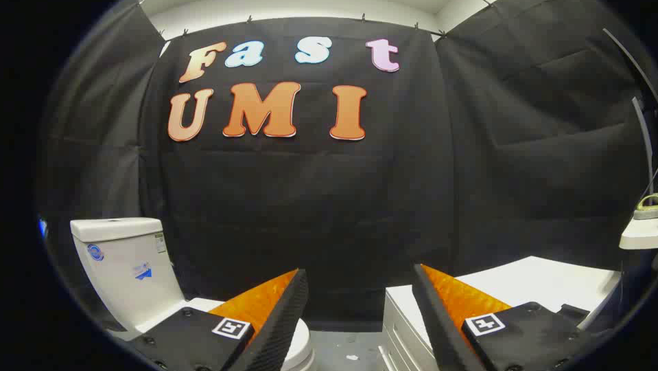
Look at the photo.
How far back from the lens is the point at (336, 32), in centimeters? approx. 110.4 centimeters
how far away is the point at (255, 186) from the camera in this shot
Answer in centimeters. approx. 111.0 centimeters
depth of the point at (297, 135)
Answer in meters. approx. 1.106 meters
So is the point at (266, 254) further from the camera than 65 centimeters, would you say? yes
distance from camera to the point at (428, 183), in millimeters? approx. 1090 millimeters
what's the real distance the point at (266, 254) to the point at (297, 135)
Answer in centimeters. approx. 74.7 centimeters
